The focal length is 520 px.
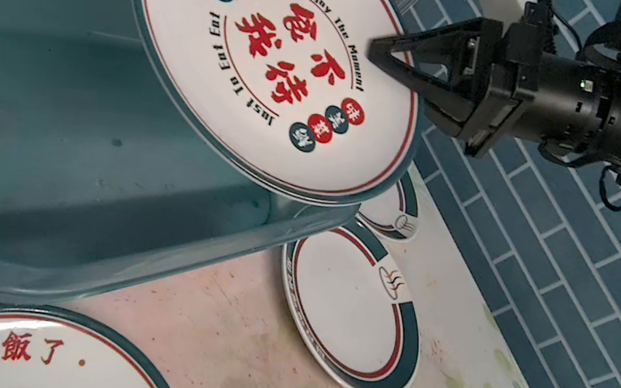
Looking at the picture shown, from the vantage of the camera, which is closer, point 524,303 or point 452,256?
point 452,256

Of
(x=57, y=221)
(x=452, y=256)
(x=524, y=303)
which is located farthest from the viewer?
(x=524, y=303)

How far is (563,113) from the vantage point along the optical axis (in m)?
0.323

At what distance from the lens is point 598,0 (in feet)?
2.231

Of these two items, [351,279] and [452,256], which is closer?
[351,279]

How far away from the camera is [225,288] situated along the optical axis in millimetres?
416

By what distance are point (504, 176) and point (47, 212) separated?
2.086ft

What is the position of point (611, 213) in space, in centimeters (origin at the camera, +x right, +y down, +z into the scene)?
(40.7, 2.4, 69.4)

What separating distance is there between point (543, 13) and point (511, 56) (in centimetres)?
3.7

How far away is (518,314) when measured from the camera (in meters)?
0.780

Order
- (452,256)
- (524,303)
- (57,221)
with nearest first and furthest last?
(57,221) < (452,256) < (524,303)

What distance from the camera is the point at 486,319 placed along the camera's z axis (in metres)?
0.710

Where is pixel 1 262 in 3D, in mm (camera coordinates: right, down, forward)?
(-131, 26, 227)

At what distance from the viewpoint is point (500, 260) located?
2.592 feet

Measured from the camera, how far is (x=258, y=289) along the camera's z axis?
440 millimetres

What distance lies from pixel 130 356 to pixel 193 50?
17.2 cm

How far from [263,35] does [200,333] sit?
0.202 metres

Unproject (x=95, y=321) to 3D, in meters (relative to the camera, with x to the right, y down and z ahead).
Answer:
(-0.124, 0.069, 0.312)

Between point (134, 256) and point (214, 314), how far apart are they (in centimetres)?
12.7

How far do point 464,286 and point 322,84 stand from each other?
1.535ft

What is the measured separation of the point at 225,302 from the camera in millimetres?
410

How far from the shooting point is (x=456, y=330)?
635 millimetres
